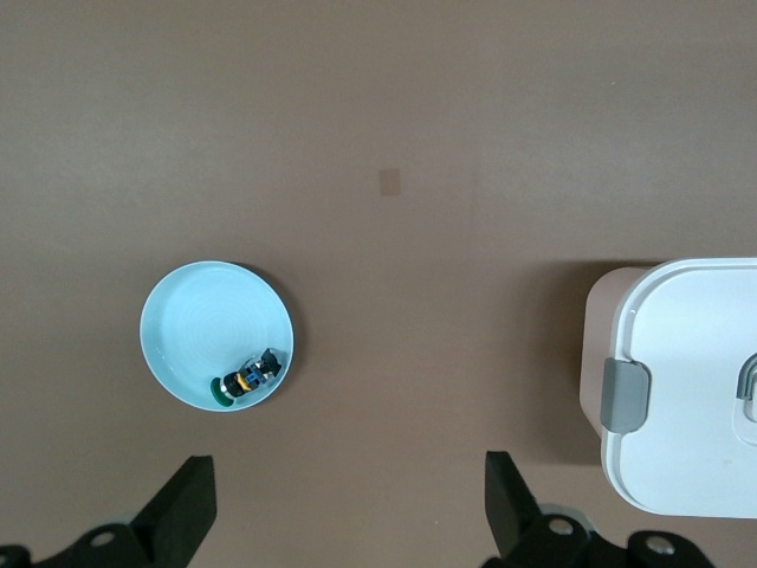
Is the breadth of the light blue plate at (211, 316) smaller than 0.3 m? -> Yes.
